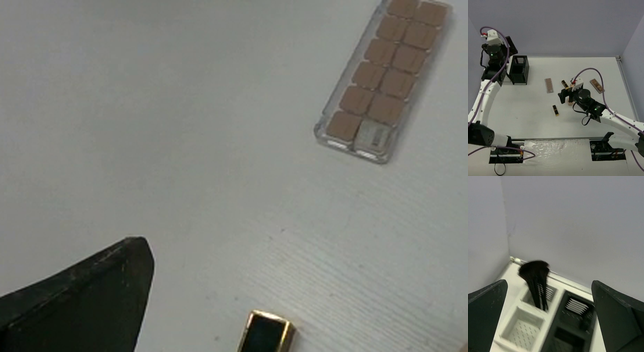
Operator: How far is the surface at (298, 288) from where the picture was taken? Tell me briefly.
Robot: Around 32.0 cm.
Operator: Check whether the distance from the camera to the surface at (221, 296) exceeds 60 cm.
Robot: No
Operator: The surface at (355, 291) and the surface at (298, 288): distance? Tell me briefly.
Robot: Approximately 3.4 cm.
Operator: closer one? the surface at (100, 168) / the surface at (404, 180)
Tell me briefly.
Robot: The surface at (404, 180).
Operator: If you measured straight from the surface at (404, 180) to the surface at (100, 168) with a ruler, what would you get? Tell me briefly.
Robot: Around 20.9 cm.
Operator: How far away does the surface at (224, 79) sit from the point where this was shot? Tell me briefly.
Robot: It's roughly 40.3 cm from the lens.
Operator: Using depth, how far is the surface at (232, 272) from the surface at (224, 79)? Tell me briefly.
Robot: Close to 14.4 cm.
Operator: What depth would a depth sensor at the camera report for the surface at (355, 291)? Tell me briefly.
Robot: About 31.0 cm from the camera.
